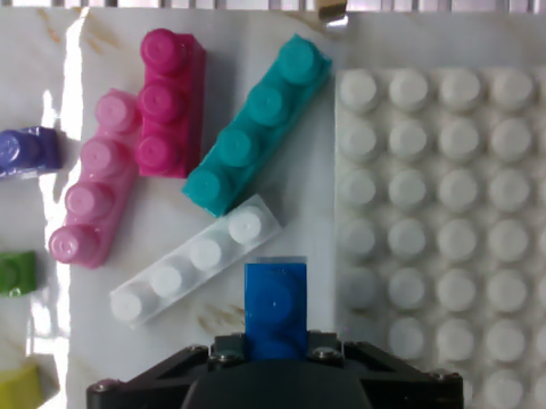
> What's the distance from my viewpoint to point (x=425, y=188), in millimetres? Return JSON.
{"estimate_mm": 327}
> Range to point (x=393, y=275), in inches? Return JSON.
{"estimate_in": 13.2}
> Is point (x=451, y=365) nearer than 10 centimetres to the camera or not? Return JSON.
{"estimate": false}
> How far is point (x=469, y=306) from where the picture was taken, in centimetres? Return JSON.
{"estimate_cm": 32.8}
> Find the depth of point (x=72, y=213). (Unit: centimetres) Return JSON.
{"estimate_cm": 35.1}
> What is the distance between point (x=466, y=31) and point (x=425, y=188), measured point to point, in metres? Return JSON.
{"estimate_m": 0.122}
